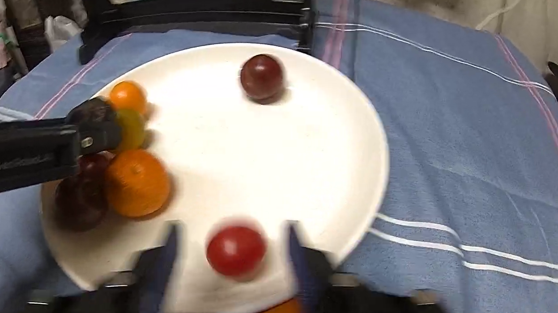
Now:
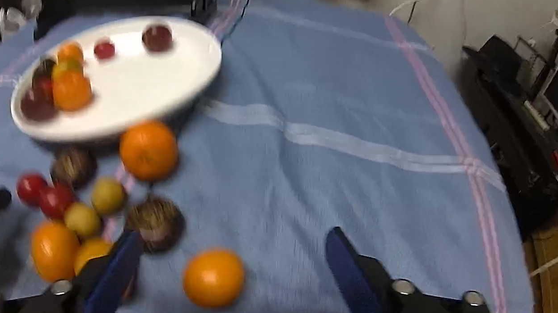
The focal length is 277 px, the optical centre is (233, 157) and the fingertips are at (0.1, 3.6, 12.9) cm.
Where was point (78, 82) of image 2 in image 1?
[146, 171]
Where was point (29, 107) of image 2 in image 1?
[68, 216]
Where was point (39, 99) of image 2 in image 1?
[83, 203]
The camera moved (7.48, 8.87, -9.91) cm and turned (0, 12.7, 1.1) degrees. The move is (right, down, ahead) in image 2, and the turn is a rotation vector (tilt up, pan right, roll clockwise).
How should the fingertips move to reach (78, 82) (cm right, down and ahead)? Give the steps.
In image 1: (146, 171)
Lens distortion: too large to triangulate
Depth by eye: about 24.5 cm
Right of the camera: about -16.1 cm
Down from the camera: about -7.8 cm
Offset = (right, down, depth) - fingertips = (-16.1, -7.8, 24.5) - (0.1, 3.6, 12.9) = (-16.2, -11.4, 11.6) cm
Would closing now pinch that exact spot? no
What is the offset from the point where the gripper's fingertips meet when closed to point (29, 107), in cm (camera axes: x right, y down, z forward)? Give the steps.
In image 1: (68, 216)
Lens distortion: too large to triangulate
Depth by eye: about 22.0 cm
Right of the camera: about -20.7 cm
Down from the camera: about -5.1 cm
Offset = (right, down, depth) - fingertips = (-20.7, -5.1, 22.0) - (0.1, 3.6, 12.9) = (-20.8, -8.7, 9.1) cm
Would closing now pinch that exact spot? no
